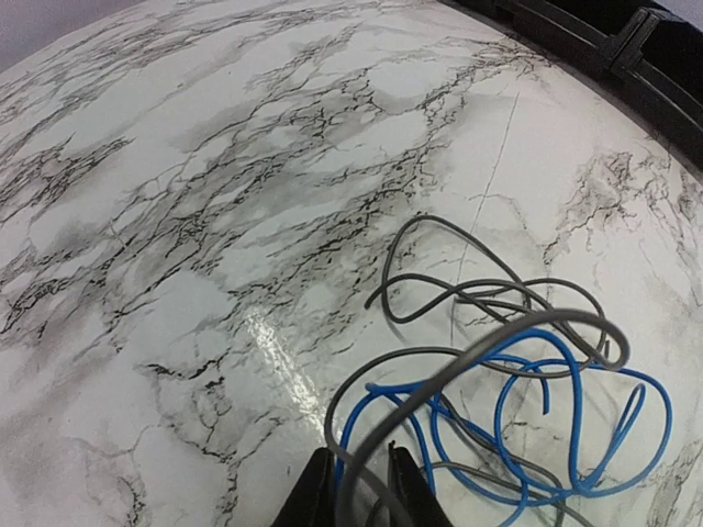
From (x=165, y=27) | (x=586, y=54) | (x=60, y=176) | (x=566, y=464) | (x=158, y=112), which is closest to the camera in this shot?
(x=566, y=464)

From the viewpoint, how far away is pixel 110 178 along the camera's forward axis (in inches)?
6.18

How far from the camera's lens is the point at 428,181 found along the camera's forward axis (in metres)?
0.161

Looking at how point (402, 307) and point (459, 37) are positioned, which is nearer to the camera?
point (402, 307)

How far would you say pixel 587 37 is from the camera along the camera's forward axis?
214 millimetres

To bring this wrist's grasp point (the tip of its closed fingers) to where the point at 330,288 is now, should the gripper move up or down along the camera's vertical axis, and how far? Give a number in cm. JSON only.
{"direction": "up", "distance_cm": 4.7}

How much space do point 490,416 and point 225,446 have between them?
0.085m

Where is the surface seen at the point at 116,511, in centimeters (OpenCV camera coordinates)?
(-7.8, 7.8, 8.5)

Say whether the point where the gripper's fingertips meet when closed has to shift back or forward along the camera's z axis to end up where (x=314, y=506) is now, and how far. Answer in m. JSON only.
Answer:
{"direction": "back", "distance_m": 0.029}

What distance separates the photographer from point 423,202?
0.507 ft

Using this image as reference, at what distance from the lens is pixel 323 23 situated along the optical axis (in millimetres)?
254

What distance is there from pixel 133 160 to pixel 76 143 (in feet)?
0.198

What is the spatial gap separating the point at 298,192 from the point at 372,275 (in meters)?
0.050

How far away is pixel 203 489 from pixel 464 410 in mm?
86

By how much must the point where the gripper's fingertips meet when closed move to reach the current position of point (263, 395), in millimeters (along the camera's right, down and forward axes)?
(-31, -14, 17)

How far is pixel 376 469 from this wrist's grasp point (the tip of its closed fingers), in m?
0.011

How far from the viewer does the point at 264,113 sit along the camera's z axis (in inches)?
7.23

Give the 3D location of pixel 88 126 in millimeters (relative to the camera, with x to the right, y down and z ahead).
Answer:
(-173, -92, 182)

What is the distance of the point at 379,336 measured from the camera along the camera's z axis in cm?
12.3

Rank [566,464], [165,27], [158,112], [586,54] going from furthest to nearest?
1. [165,27]
2. [586,54]
3. [158,112]
4. [566,464]

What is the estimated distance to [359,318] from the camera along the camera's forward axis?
0.413ft

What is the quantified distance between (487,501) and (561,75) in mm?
297

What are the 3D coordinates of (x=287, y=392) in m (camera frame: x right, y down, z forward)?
(-0.022, 0.038, 0.111)

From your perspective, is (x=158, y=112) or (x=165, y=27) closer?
(x=158, y=112)

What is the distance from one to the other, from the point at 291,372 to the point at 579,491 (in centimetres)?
10.7

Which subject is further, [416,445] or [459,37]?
[459,37]

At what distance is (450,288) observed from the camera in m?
0.133
